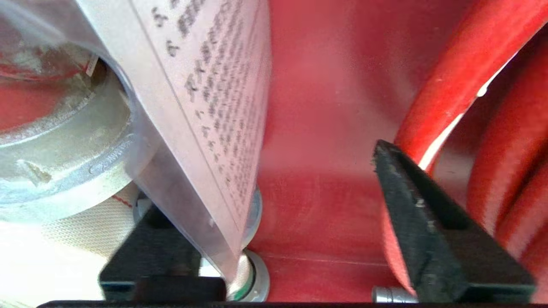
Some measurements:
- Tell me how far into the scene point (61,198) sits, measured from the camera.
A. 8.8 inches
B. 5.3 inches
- B
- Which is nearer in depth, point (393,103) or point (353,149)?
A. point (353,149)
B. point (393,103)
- B
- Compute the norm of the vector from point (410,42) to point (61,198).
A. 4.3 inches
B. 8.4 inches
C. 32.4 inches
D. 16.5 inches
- B
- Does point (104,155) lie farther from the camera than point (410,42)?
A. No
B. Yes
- A
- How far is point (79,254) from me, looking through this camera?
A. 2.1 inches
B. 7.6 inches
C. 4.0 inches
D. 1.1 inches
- B
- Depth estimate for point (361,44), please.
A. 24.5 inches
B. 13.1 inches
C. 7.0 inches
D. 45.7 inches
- C
